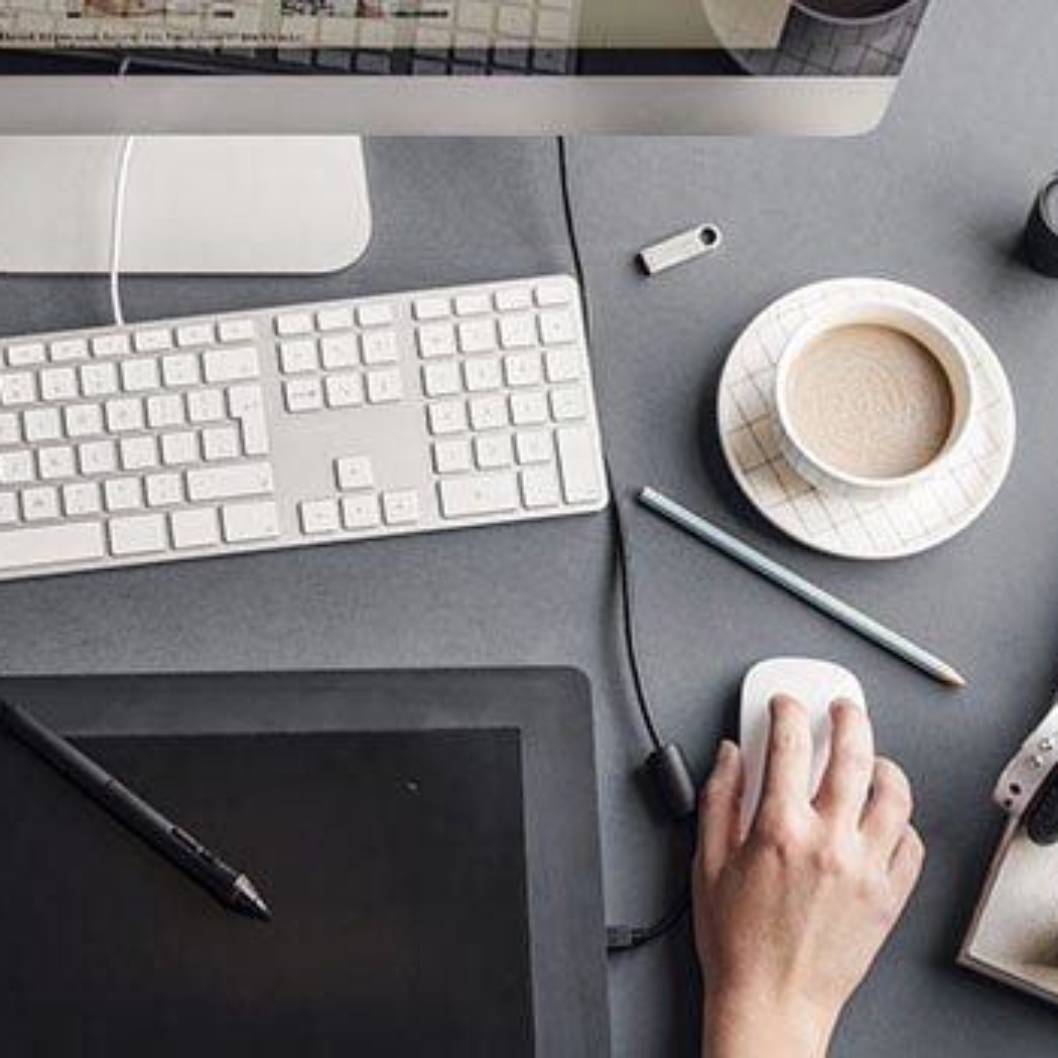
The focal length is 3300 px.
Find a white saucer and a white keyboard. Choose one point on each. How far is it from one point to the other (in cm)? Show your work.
White saucer: pixel (872, 512), depth ≈ 152.7 cm
White keyboard: pixel (158, 439), depth ≈ 151.0 cm
Gap in the image plane ≈ 33.1 cm
Depth gap = 152.7 - 151.0 = 1.7 cm
Total distance = √(gap in the image plane² + depth gap²) = √(33.1² + 1.7²) = 33.1 cm
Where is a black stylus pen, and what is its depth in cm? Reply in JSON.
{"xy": [137, 814], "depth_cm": 146.5}
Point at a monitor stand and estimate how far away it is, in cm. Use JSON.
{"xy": [167, 204], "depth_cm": 155.8}
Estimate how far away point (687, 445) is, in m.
1.549
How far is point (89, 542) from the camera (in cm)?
150.2
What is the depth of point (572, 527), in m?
1.531
